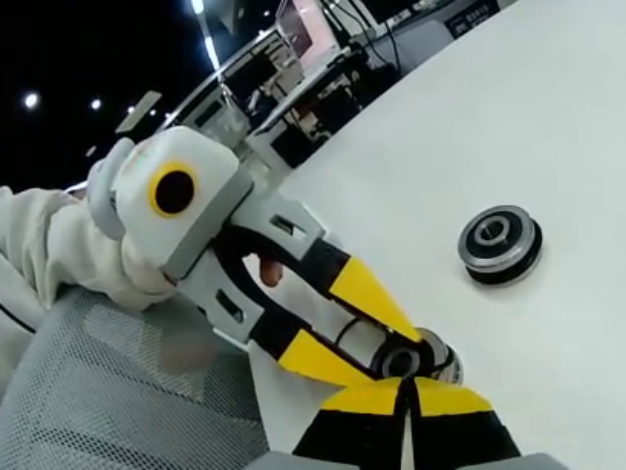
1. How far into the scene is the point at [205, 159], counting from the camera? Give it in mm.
142
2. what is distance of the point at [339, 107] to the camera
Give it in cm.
342.9
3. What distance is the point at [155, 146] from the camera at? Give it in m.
0.138
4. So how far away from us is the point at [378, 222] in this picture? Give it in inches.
10.4
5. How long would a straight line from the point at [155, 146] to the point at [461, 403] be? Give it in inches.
6.3
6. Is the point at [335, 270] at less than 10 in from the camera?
Yes.
